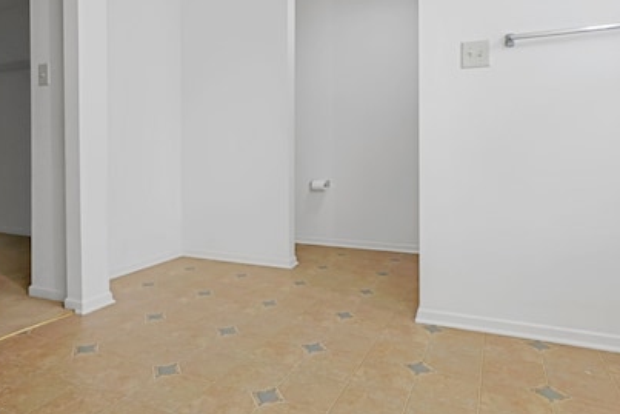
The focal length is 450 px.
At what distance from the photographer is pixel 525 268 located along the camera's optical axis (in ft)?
7.52

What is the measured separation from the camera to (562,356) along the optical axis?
212 cm

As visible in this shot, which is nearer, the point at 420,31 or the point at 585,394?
the point at 585,394

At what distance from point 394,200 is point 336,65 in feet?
4.49

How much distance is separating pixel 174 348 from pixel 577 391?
1.62 metres

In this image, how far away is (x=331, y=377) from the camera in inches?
73.1

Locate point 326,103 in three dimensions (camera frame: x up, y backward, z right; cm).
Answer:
(99, -422, 15)

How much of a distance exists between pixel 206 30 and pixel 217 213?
1531 millimetres

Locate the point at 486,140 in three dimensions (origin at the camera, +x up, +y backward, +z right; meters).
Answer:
(0.34, -2.28, 0.87)

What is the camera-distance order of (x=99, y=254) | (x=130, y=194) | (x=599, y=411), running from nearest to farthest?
(x=599, y=411) → (x=99, y=254) → (x=130, y=194)

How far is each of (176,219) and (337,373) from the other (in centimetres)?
231

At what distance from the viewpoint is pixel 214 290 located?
9.63 feet

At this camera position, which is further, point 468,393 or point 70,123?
point 70,123

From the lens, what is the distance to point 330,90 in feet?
13.7

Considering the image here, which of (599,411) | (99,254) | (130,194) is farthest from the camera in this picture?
(130,194)

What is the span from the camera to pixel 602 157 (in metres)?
2.12

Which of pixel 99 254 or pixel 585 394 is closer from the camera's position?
pixel 585 394

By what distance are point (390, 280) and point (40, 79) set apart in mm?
2595

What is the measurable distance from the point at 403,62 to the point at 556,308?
7.94 ft

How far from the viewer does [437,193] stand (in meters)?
2.39

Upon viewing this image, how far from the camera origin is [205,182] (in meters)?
3.72

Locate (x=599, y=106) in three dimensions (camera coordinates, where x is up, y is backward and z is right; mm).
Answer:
(462, -2092, 1297)

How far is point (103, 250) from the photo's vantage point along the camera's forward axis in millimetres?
2601
